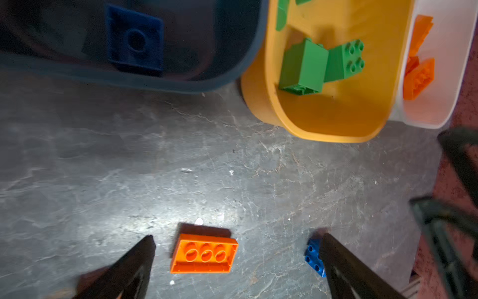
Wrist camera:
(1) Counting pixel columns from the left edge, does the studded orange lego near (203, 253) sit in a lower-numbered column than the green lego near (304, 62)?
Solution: yes
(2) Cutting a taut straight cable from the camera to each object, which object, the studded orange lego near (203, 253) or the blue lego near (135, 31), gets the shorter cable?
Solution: the blue lego
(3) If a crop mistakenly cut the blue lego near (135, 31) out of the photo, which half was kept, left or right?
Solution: right
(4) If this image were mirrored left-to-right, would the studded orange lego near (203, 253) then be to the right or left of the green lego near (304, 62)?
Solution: right
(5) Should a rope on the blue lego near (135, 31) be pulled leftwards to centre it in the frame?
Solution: no
